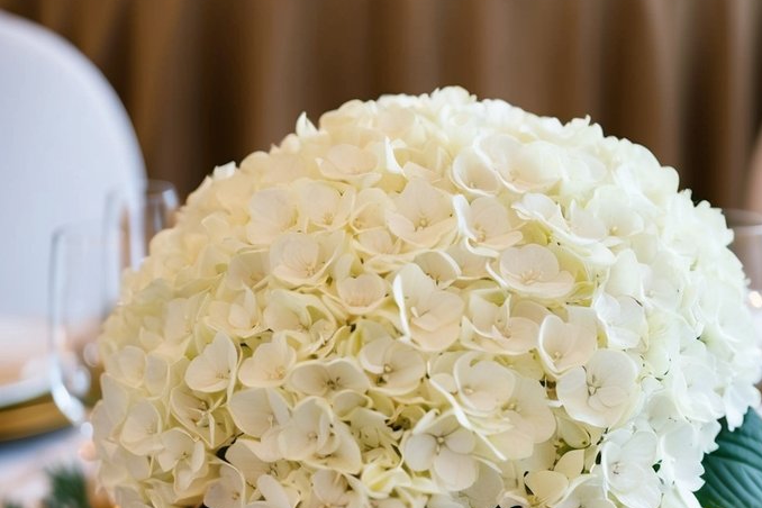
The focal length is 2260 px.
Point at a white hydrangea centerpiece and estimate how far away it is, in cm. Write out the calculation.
Pixel: (427, 351)
Edge pixels: (103, 391), (746, 310)
Size in the image = sqrt((746 - 103)^2 + (391 - 310)^2) = 648 px
Physical size: about 31.1 cm
Distance from the camera = focal length * physical size / size in the image = 2260 * 31.1 / 648 = 108.5 cm
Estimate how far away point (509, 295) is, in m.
1.073
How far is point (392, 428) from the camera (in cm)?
106.5
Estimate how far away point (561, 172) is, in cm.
112.4
